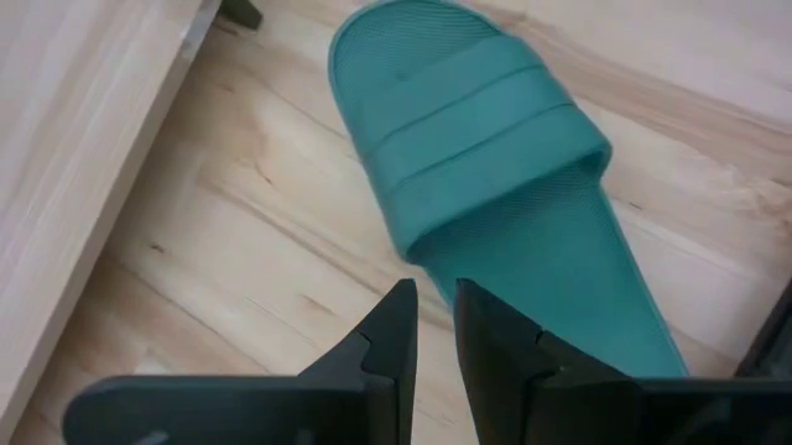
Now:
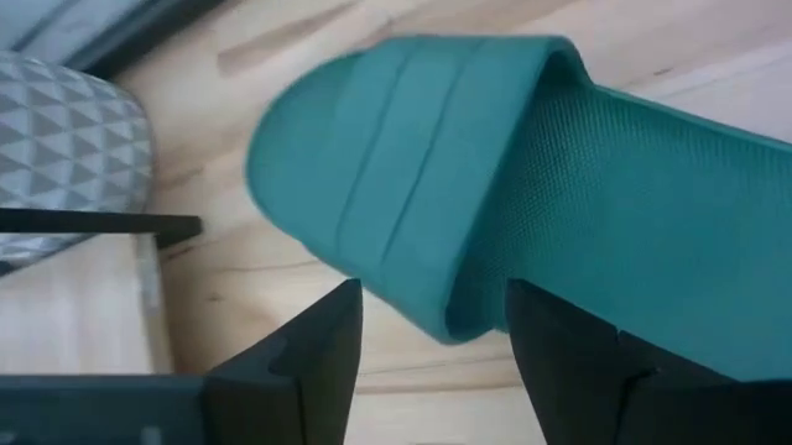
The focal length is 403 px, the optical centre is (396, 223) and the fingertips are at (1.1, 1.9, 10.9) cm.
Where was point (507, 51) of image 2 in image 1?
[577, 127]
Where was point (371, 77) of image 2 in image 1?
[489, 60]
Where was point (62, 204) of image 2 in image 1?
out of view
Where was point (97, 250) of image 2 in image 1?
out of view
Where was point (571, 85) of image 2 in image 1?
[587, 174]
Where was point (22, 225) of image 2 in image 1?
out of view
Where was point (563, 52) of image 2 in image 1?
[603, 155]
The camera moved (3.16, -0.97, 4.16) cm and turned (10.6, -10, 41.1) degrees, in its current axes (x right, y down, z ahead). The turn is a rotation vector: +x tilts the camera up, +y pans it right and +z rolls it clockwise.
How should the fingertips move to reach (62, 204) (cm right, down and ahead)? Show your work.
Same point in image 1: out of view, so can't triangulate
Depth: about 23.3 cm
Right of the camera: about -19.6 cm
Down from the camera: about -1.1 cm
Offset = (right, down, depth) - fingertips = (-19.6, -1.1, 23.3) - (1.1, 1.9, 10.9) = (-20.7, -3.0, 12.4) cm
Would closing now pinch that exact spot? no
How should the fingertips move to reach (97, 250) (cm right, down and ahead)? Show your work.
Same point in image 1: out of view, so can't triangulate
Depth: about 23.2 cm
Right of the camera: about -17.5 cm
Down from the camera: about 1.5 cm
Offset = (right, down, depth) - fingertips = (-17.5, 1.5, 23.2) - (1.1, 1.9, 10.9) = (-18.6, -0.4, 12.3) cm
Would closing now pinch that exact spot? no
